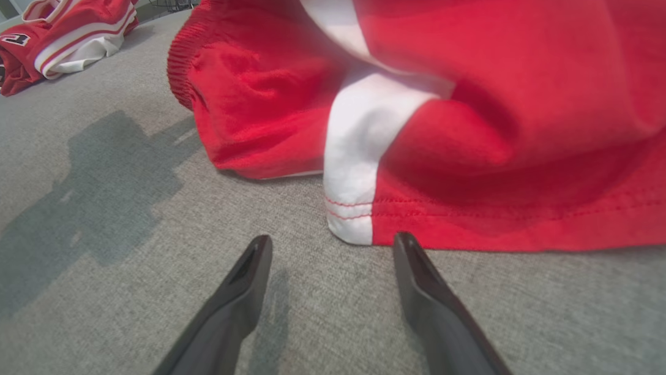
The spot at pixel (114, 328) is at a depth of 11 cm.
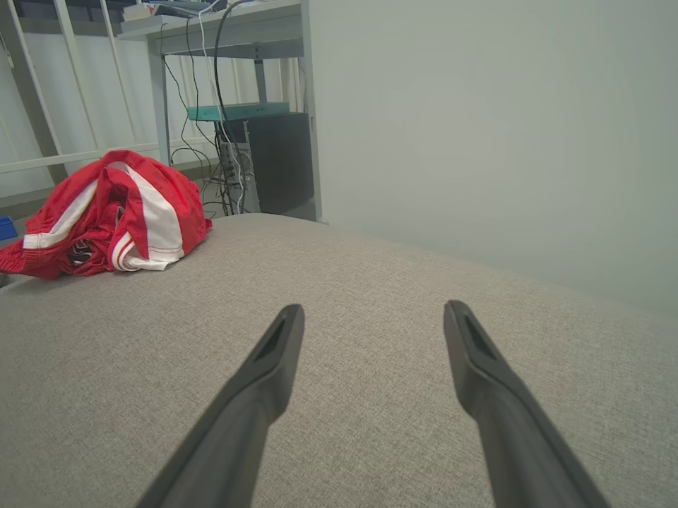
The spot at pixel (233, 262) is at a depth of 44 cm.
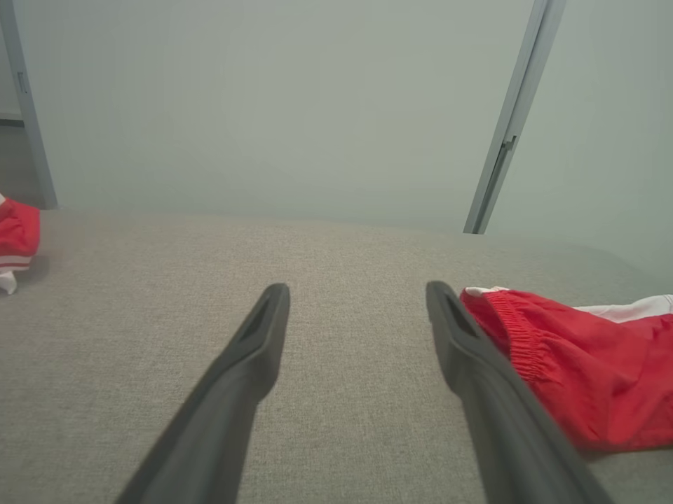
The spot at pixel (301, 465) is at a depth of 20 cm.
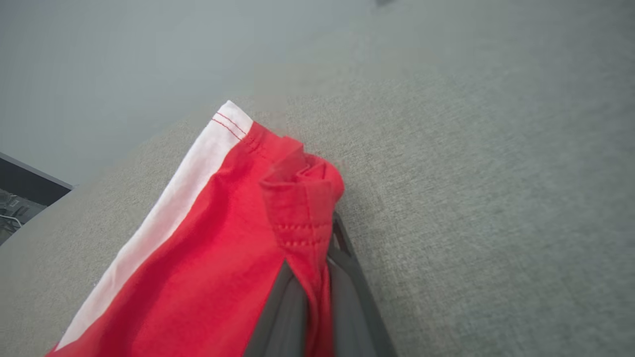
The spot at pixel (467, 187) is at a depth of 11 cm.
